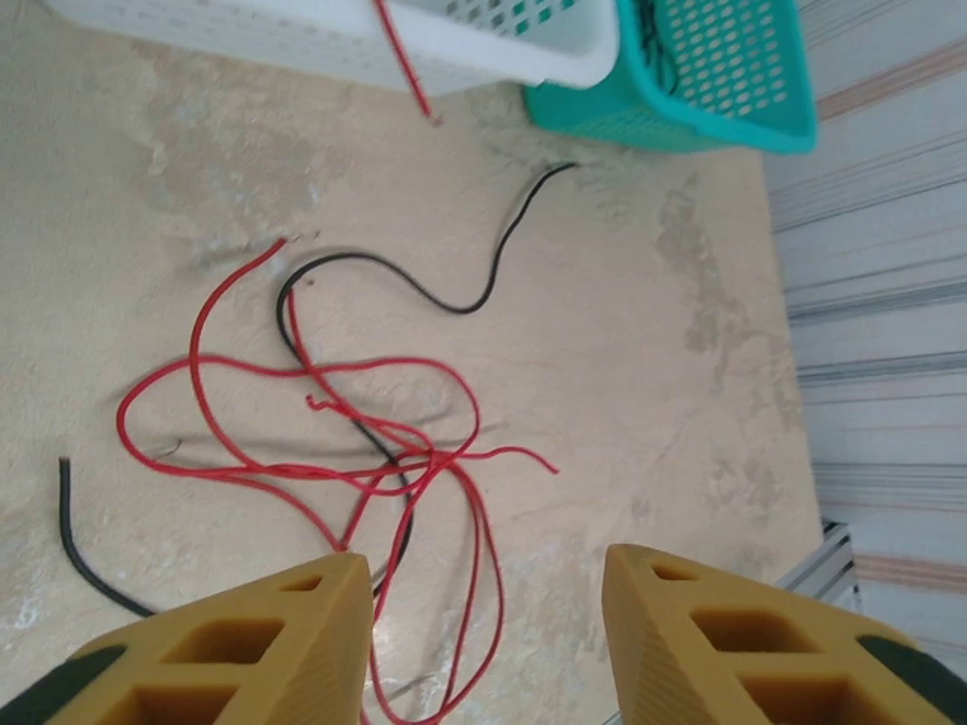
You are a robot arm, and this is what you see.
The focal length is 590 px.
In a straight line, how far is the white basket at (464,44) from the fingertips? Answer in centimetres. 20.2 centimetres
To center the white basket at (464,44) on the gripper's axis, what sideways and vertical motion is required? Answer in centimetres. left: 0.7 centimetres and up: 8.2 centimetres
